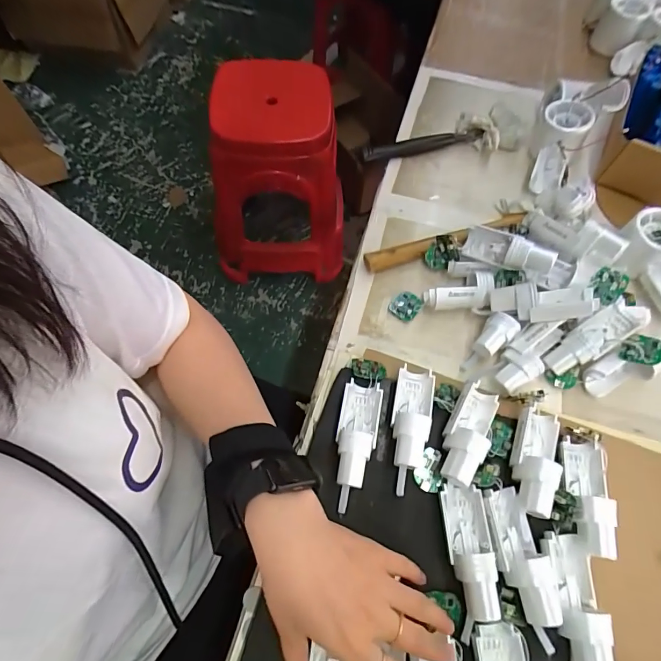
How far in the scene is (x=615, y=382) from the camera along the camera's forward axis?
1.329ft

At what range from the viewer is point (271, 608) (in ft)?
0.89

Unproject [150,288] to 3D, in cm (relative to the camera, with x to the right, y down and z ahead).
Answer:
(-13.9, -3.3, 31.3)

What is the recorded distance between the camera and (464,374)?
0.41 meters

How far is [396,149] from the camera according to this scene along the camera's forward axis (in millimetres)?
526

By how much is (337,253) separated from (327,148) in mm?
347

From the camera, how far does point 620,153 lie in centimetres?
47.3

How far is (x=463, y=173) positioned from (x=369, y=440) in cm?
38.4

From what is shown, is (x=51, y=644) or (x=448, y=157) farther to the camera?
(x=448, y=157)

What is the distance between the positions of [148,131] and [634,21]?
1451 millimetres

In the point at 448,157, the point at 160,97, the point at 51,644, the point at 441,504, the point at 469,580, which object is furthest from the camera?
the point at 160,97

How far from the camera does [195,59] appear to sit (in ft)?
5.53

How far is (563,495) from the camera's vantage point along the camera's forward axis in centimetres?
33.2

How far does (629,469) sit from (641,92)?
0.47 m

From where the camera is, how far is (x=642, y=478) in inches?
14.90

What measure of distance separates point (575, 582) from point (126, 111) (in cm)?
188.2

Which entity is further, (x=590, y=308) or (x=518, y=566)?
(x=590, y=308)

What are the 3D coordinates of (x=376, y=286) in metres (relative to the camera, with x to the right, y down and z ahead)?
(0.052, -0.050, 0.456)

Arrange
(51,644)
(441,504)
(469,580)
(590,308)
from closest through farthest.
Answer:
(51,644), (469,580), (441,504), (590,308)

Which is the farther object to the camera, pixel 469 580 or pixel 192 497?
pixel 192 497

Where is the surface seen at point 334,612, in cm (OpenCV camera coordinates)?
(0.3, 18.0, 25.8)

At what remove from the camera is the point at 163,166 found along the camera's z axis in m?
1.46

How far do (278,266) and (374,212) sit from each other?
2.355 ft
